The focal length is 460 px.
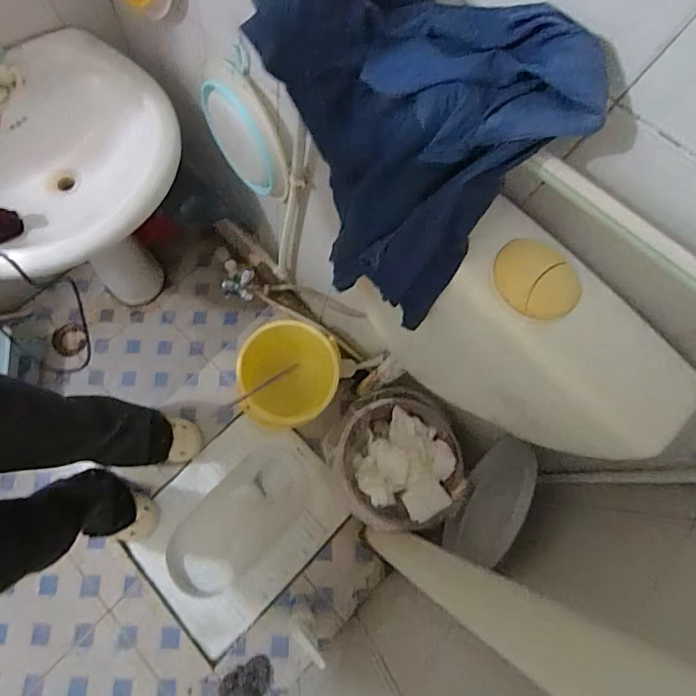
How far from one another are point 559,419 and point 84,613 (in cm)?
115.0

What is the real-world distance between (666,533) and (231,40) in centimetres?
89.4

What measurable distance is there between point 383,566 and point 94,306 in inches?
43.36

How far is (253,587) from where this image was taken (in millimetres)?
1175

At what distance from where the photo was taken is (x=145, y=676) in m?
1.093

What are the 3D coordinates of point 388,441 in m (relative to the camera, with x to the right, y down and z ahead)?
(0.074, 0.194, 1.062)

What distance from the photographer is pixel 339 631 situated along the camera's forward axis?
3.818ft

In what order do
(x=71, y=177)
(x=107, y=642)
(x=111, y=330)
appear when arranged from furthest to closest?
(x=111, y=330), (x=107, y=642), (x=71, y=177)

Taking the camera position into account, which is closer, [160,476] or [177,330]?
[160,476]

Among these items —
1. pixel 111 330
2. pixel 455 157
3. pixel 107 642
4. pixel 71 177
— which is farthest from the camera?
pixel 111 330

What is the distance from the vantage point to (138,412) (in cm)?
108.6

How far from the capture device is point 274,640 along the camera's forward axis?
1.155 meters

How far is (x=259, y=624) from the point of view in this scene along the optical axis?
1.161 meters

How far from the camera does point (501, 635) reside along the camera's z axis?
0.580 meters

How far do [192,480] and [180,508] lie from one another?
0.070 metres

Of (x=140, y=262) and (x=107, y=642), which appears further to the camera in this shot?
(x=140, y=262)

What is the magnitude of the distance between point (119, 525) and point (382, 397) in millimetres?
701

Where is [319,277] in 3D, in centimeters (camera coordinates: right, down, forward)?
(-8.2, -18.6, 117.3)

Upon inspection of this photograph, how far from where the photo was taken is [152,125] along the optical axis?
836mm

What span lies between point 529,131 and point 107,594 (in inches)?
50.65

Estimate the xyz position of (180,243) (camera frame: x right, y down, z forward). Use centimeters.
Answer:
(-55.7, -34.9, 142.8)

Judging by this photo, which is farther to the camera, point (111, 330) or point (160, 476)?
point (111, 330)

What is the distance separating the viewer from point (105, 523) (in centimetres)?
108.3
